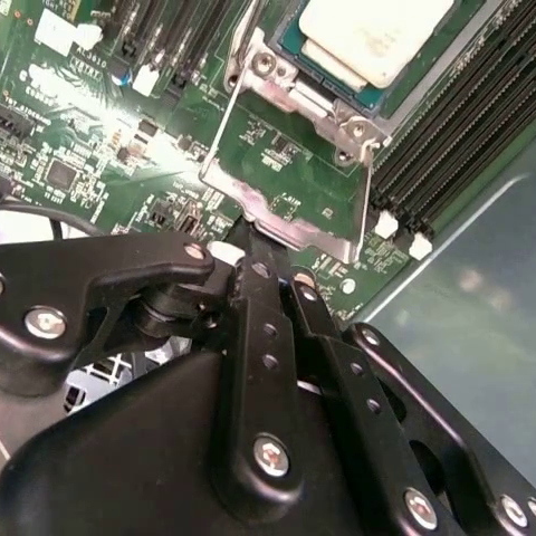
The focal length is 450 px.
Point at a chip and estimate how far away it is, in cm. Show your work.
Position in the image: (60, 175)
Edge pixels: (48, 169), (73, 182)
Size in pixels = sqrt((73 - 48)^2 + (182 - 169)^2) = 28 px
Physical size: about 1.2 cm
Depth = focal length * physical size / size in pixels = 450 * 1.2 / 28 = 19.3 cm
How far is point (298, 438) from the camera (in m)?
0.067
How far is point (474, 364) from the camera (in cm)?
20.4
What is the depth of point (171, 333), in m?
0.111
